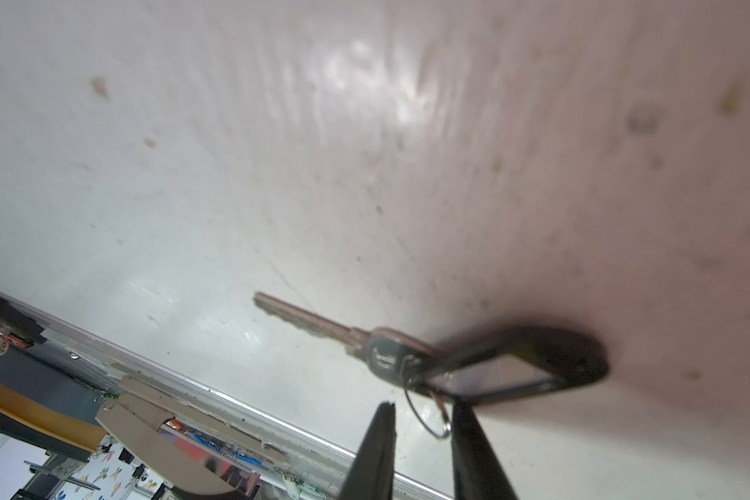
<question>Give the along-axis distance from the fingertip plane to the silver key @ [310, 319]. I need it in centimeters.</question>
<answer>about 0.8 centimeters</answer>
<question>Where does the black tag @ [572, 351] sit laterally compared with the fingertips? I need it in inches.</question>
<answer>right 1.0 inches</answer>
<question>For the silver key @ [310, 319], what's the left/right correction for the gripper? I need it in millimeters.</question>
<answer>left 30 millimeters</answer>
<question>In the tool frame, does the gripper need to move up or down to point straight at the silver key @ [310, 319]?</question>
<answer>up</answer>
